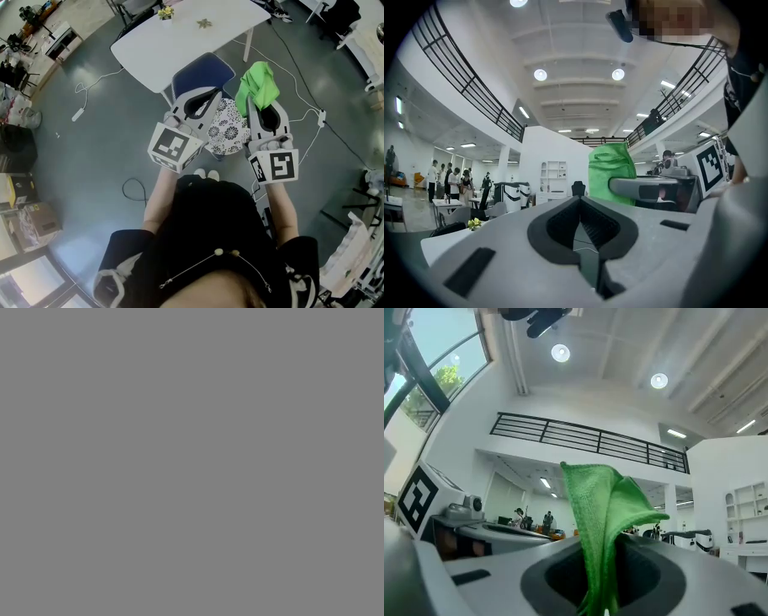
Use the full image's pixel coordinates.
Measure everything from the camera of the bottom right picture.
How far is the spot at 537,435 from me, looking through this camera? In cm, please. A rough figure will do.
Close to 335 centimetres.
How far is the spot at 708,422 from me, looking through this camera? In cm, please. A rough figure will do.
Close to 382 centimetres.
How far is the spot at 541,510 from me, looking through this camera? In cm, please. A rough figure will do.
Close to 678 centimetres.
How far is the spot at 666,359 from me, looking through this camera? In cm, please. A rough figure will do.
Close to 291 centimetres.
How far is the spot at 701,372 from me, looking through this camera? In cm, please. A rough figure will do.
Close to 255 centimetres.
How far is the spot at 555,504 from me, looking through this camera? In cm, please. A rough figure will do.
Close to 691 centimetres.
